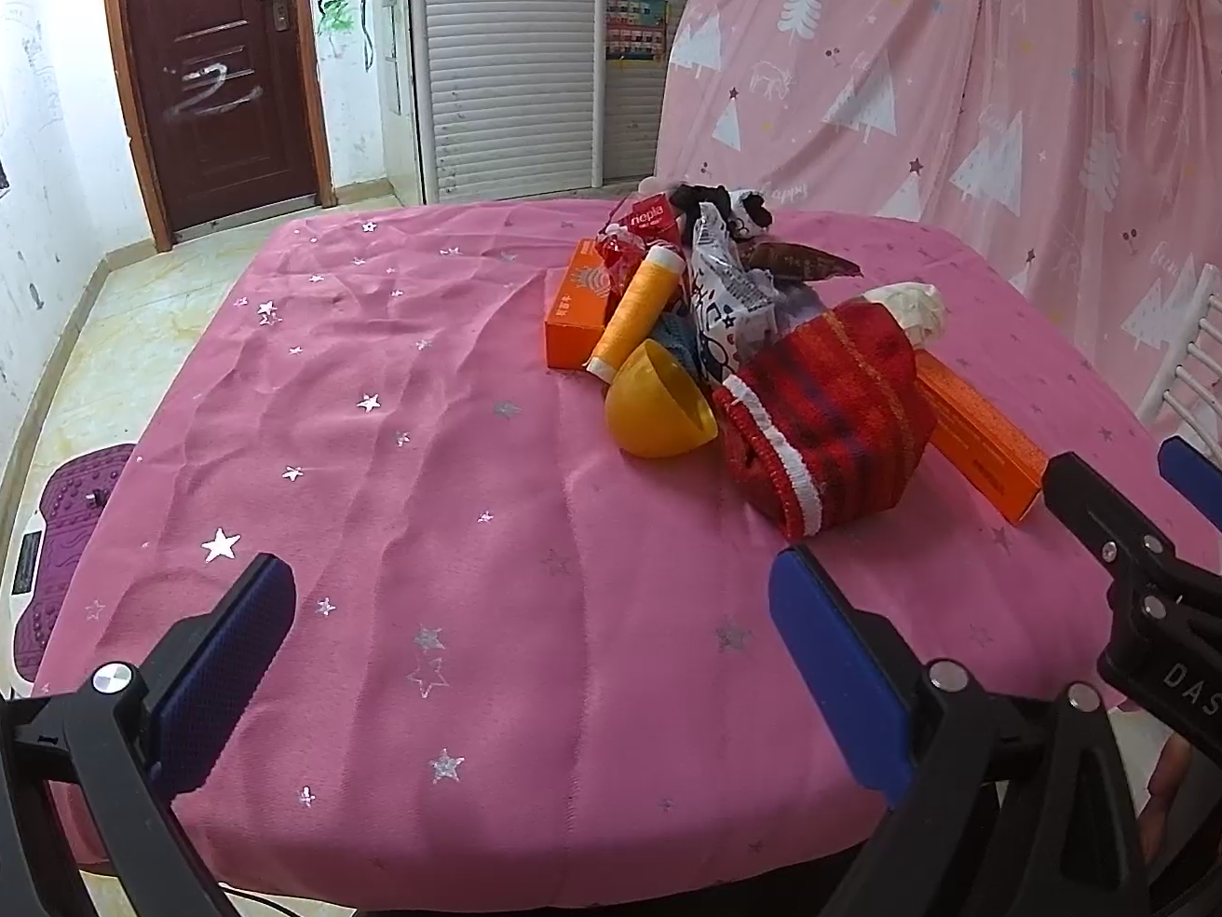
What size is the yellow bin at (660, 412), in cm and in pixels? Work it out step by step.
Physical size ~ 3.7 cm
Edge pixels: (623, 365), (683, 452)
Size in pixels = sqrt((683 - 623)**2 + (452 - 365)**2) = 106 px
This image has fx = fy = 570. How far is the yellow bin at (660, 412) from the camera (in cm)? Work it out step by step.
Distance from the camera = focal length * physical size / size in pixels = 570 * 3.7 / 106 = 19.9 cm
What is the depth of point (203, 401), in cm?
23.2
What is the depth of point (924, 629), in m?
0.138
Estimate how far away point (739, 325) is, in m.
0.188
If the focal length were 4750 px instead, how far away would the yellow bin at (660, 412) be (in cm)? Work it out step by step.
Distance from the camera = focal length * physical size / size in pixels = 4750 * 3.7 / 106 = 165.8 cm
